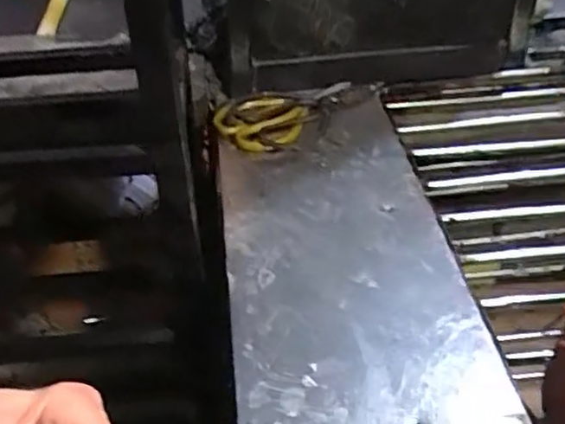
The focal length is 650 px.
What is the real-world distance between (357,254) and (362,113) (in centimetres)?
30.7

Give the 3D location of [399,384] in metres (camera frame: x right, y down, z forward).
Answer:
(0.091, 0.135, 0.497)

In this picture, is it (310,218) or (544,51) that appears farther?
(544,51)

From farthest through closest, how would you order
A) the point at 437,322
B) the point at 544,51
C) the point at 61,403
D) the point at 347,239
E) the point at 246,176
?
1. the point at 544,51
2. the point at 246,176
3. the point at 347,239
4. the point at 437,322
5. the point at 61,403

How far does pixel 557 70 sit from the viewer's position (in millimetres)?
1070

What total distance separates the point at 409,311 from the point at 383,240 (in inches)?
4.25

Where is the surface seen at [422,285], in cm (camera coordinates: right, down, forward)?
(12.8, 6.8, 59.6)

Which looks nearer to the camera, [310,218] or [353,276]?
[353,276]

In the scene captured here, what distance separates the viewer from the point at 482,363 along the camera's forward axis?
0.516 metres

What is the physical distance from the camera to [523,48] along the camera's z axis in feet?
3.239

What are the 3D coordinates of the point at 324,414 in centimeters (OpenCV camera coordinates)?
(3.2, 15.3, 47.6)

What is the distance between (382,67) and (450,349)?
1.740ft

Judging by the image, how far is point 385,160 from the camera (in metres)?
0.783

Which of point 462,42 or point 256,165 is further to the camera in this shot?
point 462,42

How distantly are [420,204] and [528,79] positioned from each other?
45.2 centimetres

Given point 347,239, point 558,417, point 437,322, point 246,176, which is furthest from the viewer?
point 246,176

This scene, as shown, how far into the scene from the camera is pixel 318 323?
21.96 inches

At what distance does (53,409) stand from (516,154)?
2.485ft

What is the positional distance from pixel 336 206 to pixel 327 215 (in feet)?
0.064

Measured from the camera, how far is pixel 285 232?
2.170 ft

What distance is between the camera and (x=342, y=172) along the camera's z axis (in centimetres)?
76.3

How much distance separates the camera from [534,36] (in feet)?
3.344

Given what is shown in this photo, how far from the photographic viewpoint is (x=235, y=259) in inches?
24.89
